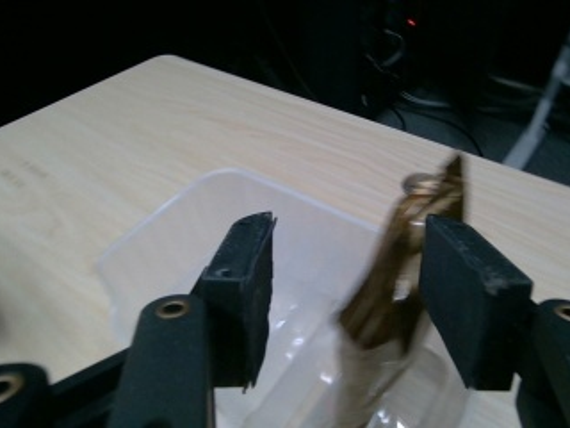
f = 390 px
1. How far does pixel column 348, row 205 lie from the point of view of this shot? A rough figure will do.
0.40 m
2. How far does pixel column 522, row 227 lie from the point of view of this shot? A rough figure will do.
0.35 m
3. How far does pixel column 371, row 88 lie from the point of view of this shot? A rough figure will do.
1.71 m
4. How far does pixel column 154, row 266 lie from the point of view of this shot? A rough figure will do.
0.30 m
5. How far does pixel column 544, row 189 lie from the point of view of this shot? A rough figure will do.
0.39 m
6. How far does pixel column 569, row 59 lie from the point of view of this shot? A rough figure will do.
1.30 m
